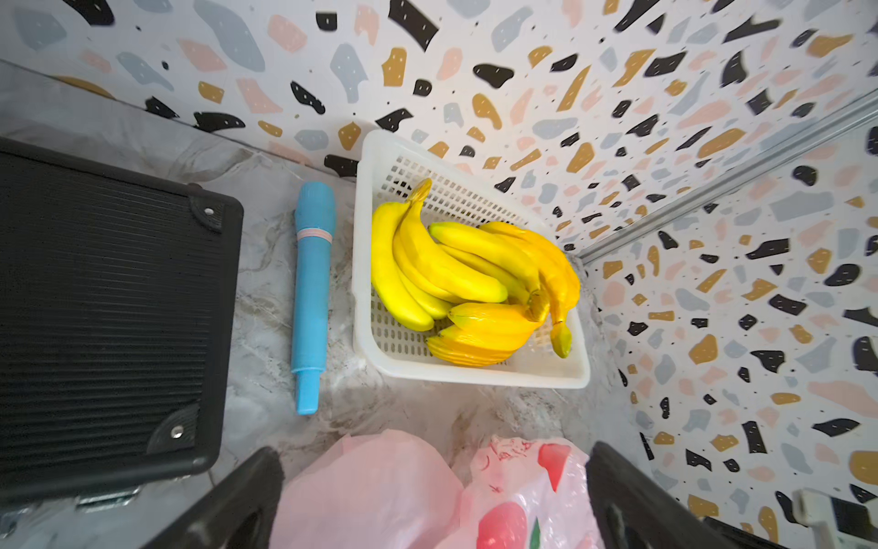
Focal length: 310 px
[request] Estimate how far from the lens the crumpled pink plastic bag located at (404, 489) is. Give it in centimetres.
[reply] 24.9
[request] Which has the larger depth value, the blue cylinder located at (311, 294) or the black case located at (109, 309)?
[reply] blue cylinder
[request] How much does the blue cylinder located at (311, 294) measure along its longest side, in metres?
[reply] 0.228
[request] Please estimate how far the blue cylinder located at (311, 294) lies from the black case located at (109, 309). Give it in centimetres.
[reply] 14.1
